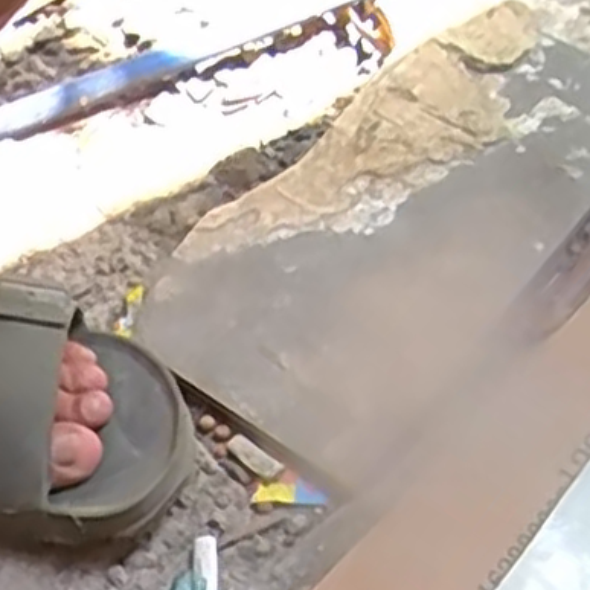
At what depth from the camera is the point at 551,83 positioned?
612 millimetres

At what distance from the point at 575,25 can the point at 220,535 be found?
0.424m

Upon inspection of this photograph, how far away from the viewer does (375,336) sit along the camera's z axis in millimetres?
503

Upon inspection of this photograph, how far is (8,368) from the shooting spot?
1.413 ft

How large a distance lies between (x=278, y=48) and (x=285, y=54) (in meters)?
0.011

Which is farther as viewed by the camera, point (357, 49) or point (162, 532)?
point (357, 49)

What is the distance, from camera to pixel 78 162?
633mm

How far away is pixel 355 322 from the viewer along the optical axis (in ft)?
1.665

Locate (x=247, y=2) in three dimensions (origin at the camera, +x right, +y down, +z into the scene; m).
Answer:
(-0.037, -0.233, 0.765)

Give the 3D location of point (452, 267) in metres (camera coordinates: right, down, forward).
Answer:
(0.089, -0.015, 0.535)

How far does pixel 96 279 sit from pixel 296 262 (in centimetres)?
11.5

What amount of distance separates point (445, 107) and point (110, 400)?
287 mm

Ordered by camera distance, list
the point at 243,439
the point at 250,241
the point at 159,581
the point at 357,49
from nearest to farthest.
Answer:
the point at 159,581 < the point at 243,439 < the point at 250,241 < the point at 357,49

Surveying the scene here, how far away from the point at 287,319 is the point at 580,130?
222 millimetres

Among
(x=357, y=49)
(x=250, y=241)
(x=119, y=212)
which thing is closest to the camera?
(x=250, y=241)

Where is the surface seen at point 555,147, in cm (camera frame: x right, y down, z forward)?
(15.8, -9.0, 57.3)

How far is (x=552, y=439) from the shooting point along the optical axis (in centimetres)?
42.8

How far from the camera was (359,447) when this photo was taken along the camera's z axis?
453 mm

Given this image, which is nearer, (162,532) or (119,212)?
(162,532)

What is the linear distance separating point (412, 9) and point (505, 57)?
535 millimetres

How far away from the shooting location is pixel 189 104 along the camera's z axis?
2.206 ft

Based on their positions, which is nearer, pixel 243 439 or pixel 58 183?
pixel 243 439

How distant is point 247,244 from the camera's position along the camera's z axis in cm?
54.3
